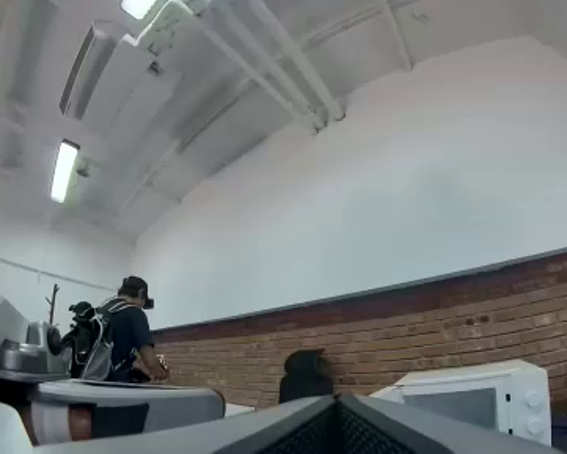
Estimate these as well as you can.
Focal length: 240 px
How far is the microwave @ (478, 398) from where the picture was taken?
0.489 meters
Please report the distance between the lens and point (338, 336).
1.229 meters
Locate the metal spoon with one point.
not visible
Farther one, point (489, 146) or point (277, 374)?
point (277, 374)
